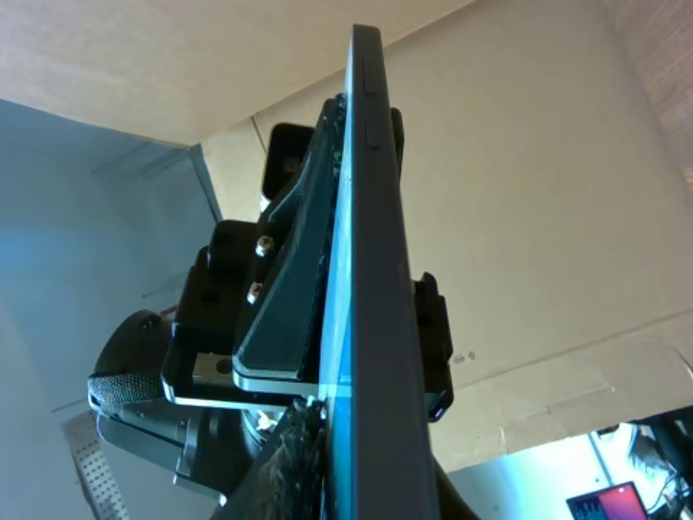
camera depth of the spot at (611, 176): 77.9 cm
the spot at (471, 247)-the spot at (302, 374) closer to camera: the spot at (302, 374)
Distance (the spot at (442, 130), the spot at (579, 114)): 23.3 cm
direct distance the spot at (471, 247)–the spot at (143, 57): 57.7 cm
range to the spot at (143, 57): 52.8 cm
viewer distance to the spot at (579, 114): 78.1 cm
the spot at (605, 366) camera depth: 80.2 cm
